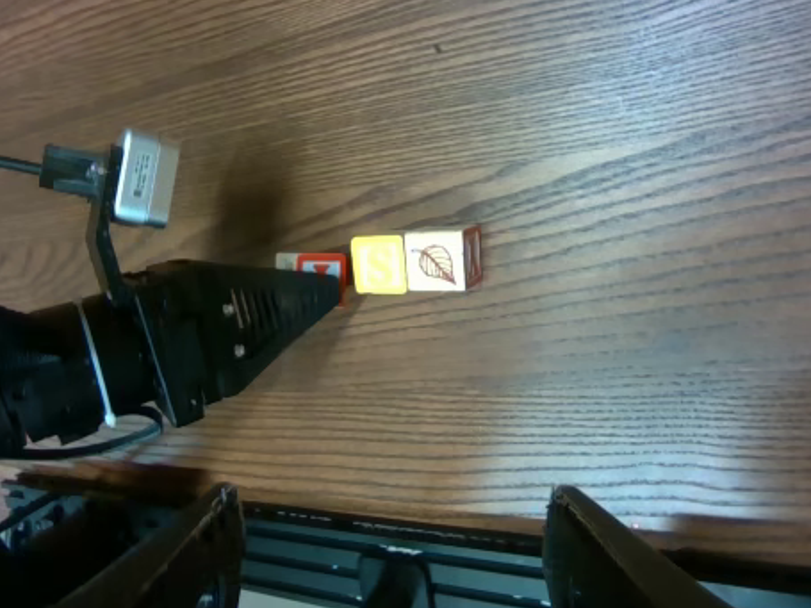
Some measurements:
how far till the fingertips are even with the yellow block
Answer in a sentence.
The approach depth from the fingertips to the yellow block is about 20.8 cm.
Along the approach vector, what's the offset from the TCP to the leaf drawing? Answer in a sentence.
Counting only the direction the gripper points, the leaf drawing is ahead of the jaw tips by 19.5 cm.
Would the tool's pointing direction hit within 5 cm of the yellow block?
yes
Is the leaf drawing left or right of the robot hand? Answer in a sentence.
Aligning the TCP with the leaf drawing requires a shift to the right.
